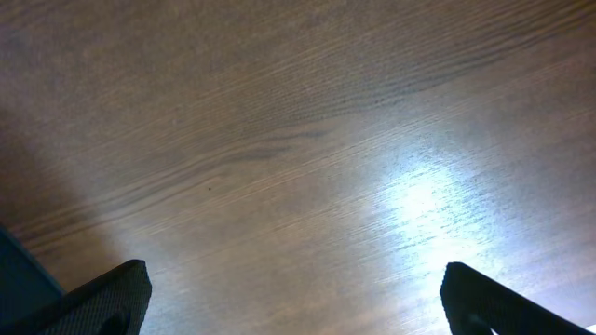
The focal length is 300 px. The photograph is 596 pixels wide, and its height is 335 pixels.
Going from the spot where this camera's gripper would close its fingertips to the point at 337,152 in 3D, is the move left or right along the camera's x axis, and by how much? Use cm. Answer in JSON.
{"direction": "right", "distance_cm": 3.9}

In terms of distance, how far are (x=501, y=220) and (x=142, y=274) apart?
352 mm

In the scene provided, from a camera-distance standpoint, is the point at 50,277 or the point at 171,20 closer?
the point at 171,20

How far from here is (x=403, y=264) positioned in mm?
331

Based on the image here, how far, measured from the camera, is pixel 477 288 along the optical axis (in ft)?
0.25

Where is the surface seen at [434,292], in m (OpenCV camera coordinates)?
(0.161, 0.147, 0.348)

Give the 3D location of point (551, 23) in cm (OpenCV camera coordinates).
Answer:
(21.6, -12.0, 25.3)

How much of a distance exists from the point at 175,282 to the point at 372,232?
0.21m

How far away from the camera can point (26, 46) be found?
233mm

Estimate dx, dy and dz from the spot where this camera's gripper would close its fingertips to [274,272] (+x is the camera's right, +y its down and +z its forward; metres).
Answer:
(-0.022, 0.078, 0.228)

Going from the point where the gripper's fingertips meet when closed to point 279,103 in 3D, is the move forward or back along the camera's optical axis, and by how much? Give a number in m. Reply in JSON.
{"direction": "forward", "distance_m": 0.167}

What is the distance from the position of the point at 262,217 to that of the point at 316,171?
7.1 cm

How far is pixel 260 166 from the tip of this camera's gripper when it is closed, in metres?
0.19

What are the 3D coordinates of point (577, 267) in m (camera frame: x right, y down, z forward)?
(0.330, 0.118, 0.350)

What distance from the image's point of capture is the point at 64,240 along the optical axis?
0.29 metres

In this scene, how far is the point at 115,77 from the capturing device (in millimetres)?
245

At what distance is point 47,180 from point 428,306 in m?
0.42

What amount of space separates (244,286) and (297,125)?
0.18m

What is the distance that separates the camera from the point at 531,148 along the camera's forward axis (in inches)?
11.50

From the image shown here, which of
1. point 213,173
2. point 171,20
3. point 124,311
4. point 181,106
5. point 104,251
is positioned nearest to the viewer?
point 124,311

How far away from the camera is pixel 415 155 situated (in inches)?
11.29

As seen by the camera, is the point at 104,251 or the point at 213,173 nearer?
the point at 213,173

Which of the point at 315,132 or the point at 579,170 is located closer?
the point at 315,132

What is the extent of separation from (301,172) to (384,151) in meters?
0.08

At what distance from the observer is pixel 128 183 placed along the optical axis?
27.7 centimetres

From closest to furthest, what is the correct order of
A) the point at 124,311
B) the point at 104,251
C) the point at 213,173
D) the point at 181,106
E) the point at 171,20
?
the point at 124,311, the point at 171,20, the point at 181,106, the point at 213,173, the point at 104,251

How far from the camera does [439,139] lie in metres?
0.28
